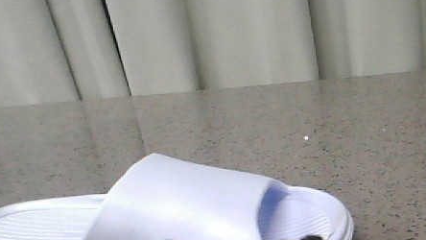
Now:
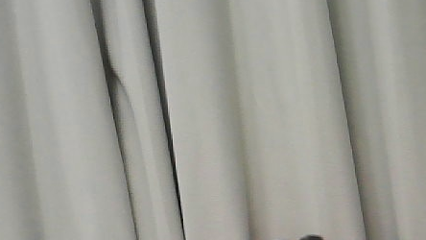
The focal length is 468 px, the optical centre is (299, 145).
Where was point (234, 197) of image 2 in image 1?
[173, 23]
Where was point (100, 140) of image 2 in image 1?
out of view
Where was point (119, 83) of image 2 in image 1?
out of view
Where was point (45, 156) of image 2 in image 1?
out of view
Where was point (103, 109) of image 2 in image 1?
out of view
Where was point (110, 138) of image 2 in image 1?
out of view
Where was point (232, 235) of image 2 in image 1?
[175, 66]
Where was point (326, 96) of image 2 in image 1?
out of view
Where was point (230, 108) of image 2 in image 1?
out of view
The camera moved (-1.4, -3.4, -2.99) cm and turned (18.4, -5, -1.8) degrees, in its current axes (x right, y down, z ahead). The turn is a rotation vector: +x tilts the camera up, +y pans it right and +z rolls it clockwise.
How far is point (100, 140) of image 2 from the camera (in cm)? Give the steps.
In image 1: out of view, so can't triangulate
Estimated depth: about 70.7 cm
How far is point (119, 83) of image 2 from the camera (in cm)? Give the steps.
In image 1: out of view, so can't triangulate
Estimated depth: about 71.6 cm
